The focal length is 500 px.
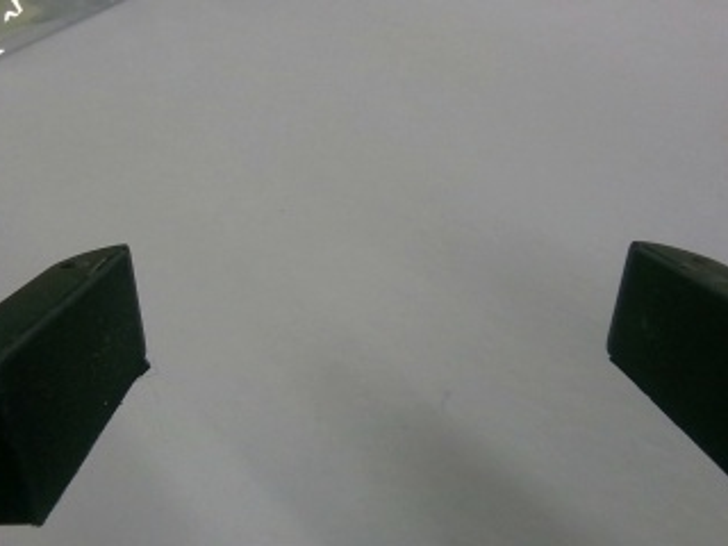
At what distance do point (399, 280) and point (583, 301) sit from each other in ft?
0.205

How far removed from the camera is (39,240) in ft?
0.674

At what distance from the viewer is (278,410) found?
0.152 metres

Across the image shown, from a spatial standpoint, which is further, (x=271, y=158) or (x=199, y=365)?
(x=271, y=158)

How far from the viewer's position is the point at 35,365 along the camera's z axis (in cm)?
6.2

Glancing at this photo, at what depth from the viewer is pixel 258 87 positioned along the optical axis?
0.267m

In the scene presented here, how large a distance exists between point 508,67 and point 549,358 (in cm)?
17.1

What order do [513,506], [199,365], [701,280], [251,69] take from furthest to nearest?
[251,69]
[199,365]
[513,506]
[701,280]

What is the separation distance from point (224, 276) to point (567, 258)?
0.416 ft

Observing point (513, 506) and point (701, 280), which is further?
point (513, 506)

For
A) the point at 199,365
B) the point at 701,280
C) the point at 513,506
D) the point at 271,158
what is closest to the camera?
the point at 701,280

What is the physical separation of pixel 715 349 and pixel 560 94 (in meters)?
0.200

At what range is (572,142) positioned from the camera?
0.724ft

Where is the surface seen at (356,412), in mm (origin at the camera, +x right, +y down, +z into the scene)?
(-3, 43, 150)

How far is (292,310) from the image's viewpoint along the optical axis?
0.575ft

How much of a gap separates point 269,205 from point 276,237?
1.9cm

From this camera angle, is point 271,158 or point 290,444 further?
point 271,158

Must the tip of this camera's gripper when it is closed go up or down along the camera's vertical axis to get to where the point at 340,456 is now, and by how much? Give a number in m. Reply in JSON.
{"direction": "down", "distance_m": 0.047}

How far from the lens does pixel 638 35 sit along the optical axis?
0.272 m

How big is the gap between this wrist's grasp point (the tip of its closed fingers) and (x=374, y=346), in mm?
55

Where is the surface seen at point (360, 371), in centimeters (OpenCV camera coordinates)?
(-0.1, 3.2, 15.9)

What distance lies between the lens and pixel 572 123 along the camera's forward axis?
22.9 centimetres

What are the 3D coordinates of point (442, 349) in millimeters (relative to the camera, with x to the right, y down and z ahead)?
(25, 25, 162)

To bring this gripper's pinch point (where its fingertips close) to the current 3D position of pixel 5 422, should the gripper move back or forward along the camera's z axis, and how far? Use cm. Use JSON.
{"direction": "back", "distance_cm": 5.6}

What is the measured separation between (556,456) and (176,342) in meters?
0.126

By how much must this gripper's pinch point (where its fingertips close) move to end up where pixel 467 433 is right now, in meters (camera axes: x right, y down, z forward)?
(0.026, 0.040, 0.032)

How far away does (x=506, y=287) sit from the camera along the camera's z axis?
0.575 feet
